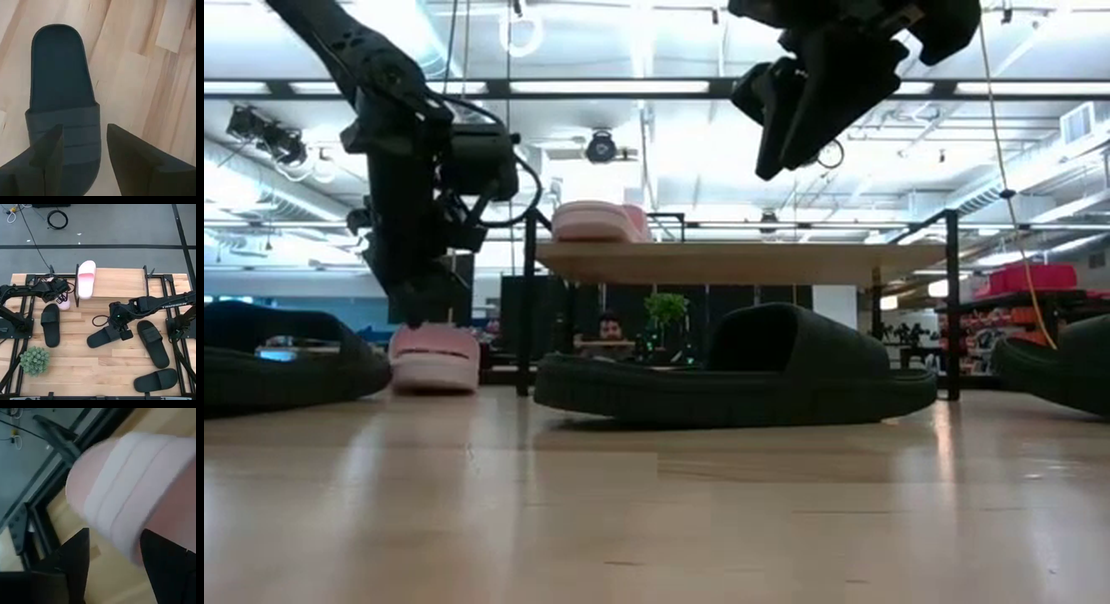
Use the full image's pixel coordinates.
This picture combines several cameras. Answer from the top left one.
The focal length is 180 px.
The vector from the spot at pixel (x=11, y=49) to the black slide near (x=61, y=98) has a length of eleven centimetres.
In this photo, of the black slide near (x=61, y=98) and the spot at pixel (x=111, y=188), the one closer to the camera is the black slide near (x=61, y=98).
The 3D distance between the spot at pixel (x=14, y=124) and the spot at pixel (x=111, y=188) comes to seventeen centimetres.
